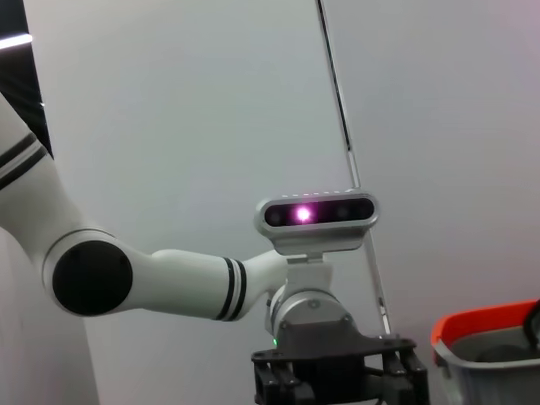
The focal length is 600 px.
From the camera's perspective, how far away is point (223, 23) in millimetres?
774

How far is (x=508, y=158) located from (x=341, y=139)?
0.638 feet

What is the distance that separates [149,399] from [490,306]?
424 mm

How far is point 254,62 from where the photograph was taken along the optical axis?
2.512 feet

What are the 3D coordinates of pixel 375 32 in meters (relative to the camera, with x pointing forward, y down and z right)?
(0.743, -0.207, 0.128)

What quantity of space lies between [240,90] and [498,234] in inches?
14.03

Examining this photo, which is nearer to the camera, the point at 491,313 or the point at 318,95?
the point at 491,313

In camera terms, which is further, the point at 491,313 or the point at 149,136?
the point at 149,136

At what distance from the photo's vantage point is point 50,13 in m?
0.822

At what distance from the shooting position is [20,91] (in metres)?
3.396

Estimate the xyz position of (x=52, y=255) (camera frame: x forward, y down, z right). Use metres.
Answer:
(0.453, 0.040, -0.163)

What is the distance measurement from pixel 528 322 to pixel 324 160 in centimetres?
28.8

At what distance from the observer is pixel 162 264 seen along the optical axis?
1.623 ft

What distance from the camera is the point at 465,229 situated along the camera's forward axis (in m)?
0.720

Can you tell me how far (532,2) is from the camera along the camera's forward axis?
28.25 inches

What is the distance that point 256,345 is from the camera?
0.739m

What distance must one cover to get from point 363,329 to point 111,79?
1.493 ft

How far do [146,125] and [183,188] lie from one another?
9.7 cm

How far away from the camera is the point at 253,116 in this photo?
763 millimetres

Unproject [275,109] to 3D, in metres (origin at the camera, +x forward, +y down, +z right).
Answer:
(0.759, -0.117, 0.007)

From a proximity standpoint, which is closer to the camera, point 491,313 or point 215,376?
point 491,313
